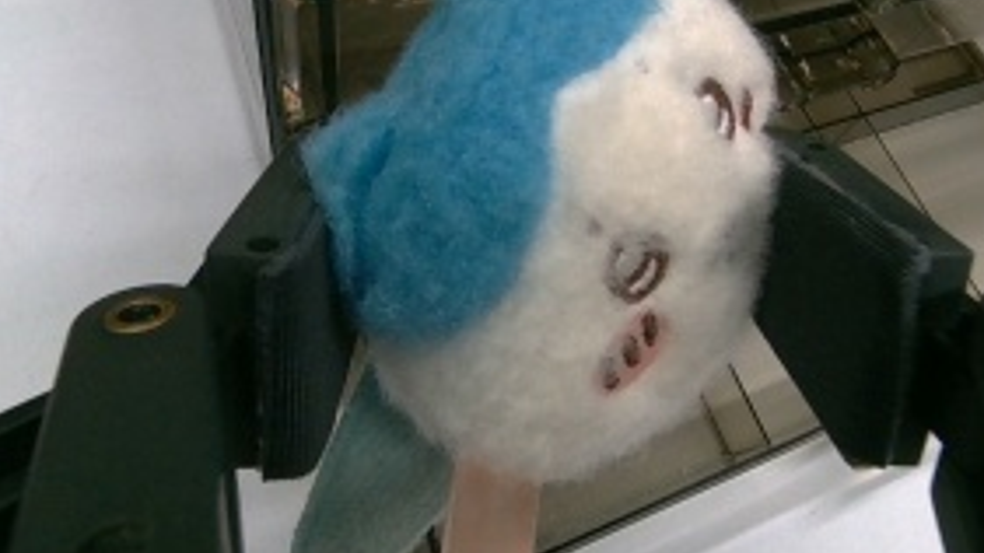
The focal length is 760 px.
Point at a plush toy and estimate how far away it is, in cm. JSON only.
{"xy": [558, 190], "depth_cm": 7.0}
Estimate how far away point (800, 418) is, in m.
0.181
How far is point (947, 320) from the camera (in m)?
0.071
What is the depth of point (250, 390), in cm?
7.2
